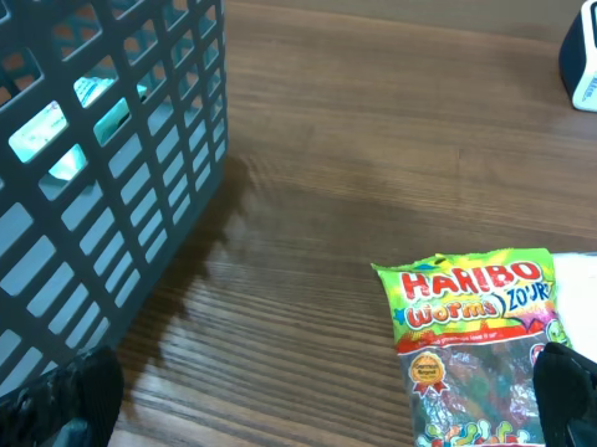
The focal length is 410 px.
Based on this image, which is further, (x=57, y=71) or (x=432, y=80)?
(x=432, y=80)

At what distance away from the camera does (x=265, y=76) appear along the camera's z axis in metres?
0.527

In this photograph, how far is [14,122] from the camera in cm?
15.1

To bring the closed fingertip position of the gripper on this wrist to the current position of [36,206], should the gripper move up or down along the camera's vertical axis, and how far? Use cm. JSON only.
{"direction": "up", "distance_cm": 4.1}

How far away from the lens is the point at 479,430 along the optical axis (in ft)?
0.804

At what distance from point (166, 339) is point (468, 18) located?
1.985 ft

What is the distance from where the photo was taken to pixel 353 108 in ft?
1.590

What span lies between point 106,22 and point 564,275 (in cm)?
34.7

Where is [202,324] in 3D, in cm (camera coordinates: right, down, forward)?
(-7.4, 7.9, 32.0)

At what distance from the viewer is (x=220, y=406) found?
0.284 meters

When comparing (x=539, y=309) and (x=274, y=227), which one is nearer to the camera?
(x=539, y=309)

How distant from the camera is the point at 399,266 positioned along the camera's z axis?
32.7cm

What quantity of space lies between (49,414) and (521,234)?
0.387 m

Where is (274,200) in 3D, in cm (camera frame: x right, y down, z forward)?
(-2.3, -2.2, 39.6)

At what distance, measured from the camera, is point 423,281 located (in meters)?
0.293

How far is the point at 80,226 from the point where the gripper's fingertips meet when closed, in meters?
0.159

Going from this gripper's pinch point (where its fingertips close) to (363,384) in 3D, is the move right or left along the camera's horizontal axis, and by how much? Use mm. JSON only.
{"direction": "right", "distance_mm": 41}

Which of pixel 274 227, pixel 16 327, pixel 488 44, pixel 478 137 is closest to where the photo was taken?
pixel 16 327

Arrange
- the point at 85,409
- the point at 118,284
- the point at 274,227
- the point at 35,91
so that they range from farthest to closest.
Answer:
the point at 274,227, the point at 118,284, the point at 35,91, the point at 85,409

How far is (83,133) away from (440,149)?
1.178 ft

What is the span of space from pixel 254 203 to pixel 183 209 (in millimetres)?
81

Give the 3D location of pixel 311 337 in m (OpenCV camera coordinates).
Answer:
(0.011, 0.088, 0.311)

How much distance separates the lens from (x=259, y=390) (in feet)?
0.947

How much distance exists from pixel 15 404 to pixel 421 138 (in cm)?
44.1

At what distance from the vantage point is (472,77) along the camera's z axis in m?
0.523

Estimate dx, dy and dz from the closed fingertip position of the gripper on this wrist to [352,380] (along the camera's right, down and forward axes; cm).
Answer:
(3.3, 8.0, 19.5)
